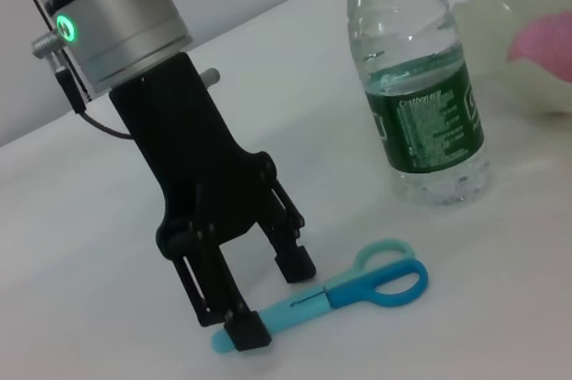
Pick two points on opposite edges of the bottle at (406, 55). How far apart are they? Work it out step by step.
Actual span ≈ 5.7 cm
Opposite edges: (358, 70), (458, 39)
Span in the image = √((458 − 358)² + (70 − 39)²) = 105 px
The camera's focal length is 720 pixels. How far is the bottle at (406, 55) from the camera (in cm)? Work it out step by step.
Distance from the camera = focal length × actual span / span in the image = 720 × 5.7 / 105 = 39.1 cm
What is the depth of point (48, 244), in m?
0.594
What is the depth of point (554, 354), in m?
0.319
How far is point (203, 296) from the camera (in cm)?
37.2
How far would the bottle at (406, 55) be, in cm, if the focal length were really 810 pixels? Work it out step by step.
Distance from the camera = focal length × actual span / span in the image = 810 × 5.7 / 105 = 44.0 cm
